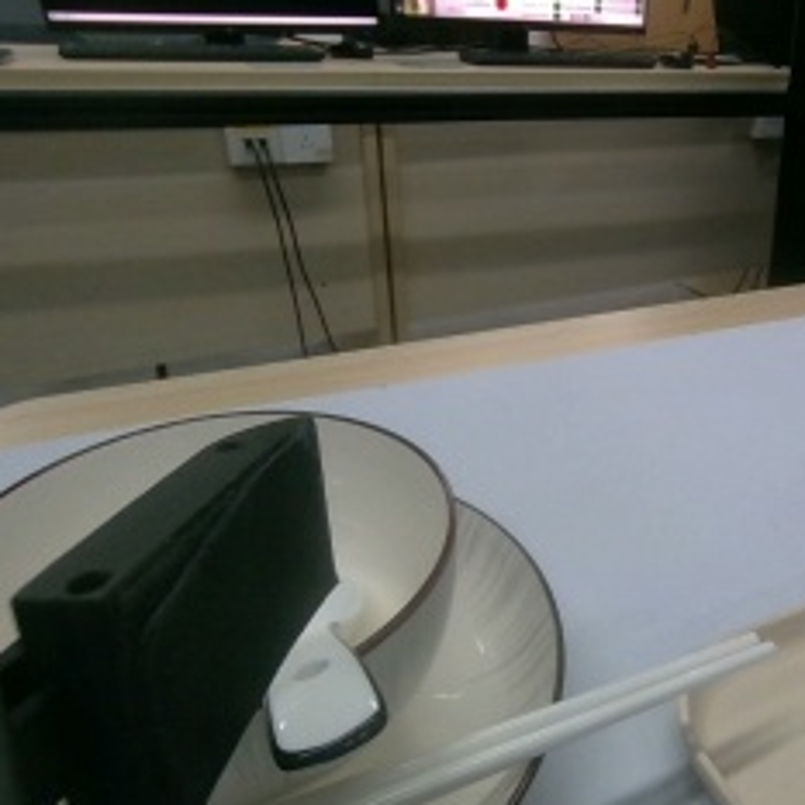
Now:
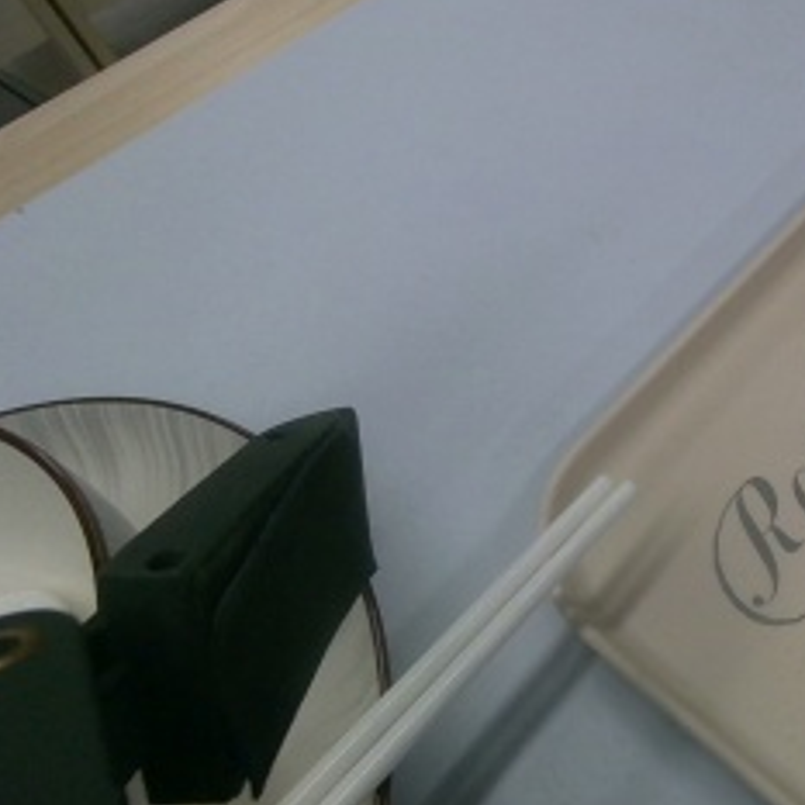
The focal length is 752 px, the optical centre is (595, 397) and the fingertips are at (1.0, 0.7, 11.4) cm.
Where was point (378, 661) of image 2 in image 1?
[557, 673]
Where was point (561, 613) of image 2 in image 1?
[683, 740]
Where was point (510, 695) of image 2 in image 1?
[619, 798]
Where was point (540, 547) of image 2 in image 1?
[687, 661]
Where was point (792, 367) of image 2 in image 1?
out of view
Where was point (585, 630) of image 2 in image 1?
[701, 756]
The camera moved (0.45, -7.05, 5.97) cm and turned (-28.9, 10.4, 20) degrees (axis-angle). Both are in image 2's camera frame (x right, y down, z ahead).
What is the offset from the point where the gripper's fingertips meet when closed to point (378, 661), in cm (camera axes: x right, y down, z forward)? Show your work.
Match in image 1: (557, 673)
Lens distortion: small
Corrected for the turn = (557, 673) rotated by (28.9, -10.4, -20) degrees = (452, 310)
Shift in y = 310 − 661 = -351 px
Pixels from centre = 310 − 397 = -87 px
Depth = (focal length × move down − pixels from centre × move ahead) ÷ shift = (752 × (-7.05) − (-87) × 5.97) ÷ (-351) = (-5301.6 − (-519.39)) ÷ (-351) = -4782.21 ÷ (-351) = 13.6 cm
Right of the camera = (x − centre x) × depth ÷ focal length = (378 − 595) × 13.6 ÷ 752 = -3.9 cm
Down from the camera = (y − centre y) × depth ÷ focal length = (661 − 397) × 13.6 ÷ 752 = 4.8 cm
Offset = (right, down, depth) − fingertips = (-3.9, 4.8, 13.6) − (1.0, 0.7, 11.4) = (-4.9, 4.1, 2.2) cm
Between the fingers? no
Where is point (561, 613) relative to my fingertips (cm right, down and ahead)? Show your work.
Match in image 1: (683, 740)
Lens distortion: small
Corrected for the turn = (683, 740) rotated by (28.9, -10.4, -20) degrees = (583, 322)
Shift in y = 322 − 613 = -291 px
Pixels from centre = 322 − 397 = -75 px
Depth = (focal length × move down − pixels from centre × move ahead) ÷ shift = (752 × (-7.05) − (-75) × 5.97) ÷ (-291) = (-5301.6 − (-447.75)) ÷ (-291) = -4853.85 ÷ (-291) = 16.7 cm
Right of the camera = (x − centre x) × depth ÷ focal length = (561 − 595) × 16.7 ÷ 752 = -0.8 cm
Down from the camera = (y − centre y) × depth ÷ focal length = (613 − 397) × 16.7 ÷ 752 = 4.8 cm
Offset = (right, down, depth) − fingertips = (-0.8, 4.8, 16.7) − (1.0, 0.7, 11.4) = (-1.8, 4.1, 5.3) cm
Between the fingers? no
